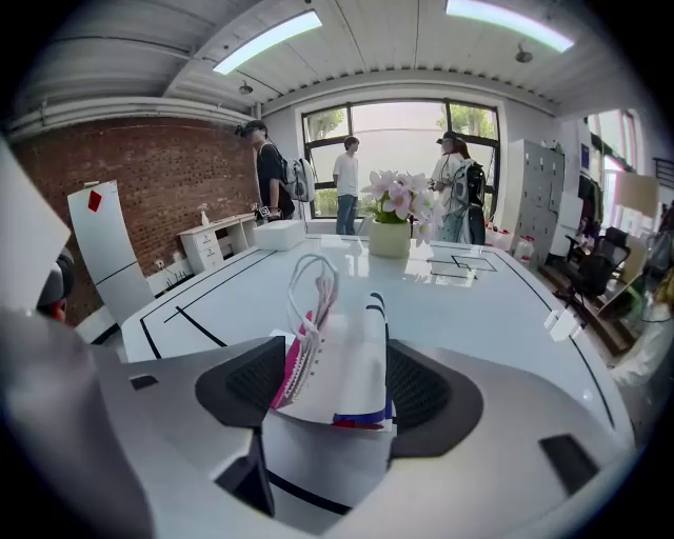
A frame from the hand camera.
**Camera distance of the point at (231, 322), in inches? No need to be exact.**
8 inches

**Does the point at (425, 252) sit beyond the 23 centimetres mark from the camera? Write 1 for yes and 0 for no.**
1

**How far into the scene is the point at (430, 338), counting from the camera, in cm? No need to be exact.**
16 centimetres

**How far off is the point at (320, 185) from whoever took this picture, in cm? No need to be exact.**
300 centimetres

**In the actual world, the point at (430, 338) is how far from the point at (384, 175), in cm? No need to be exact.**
31 centimetres

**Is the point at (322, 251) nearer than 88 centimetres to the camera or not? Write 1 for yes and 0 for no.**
1

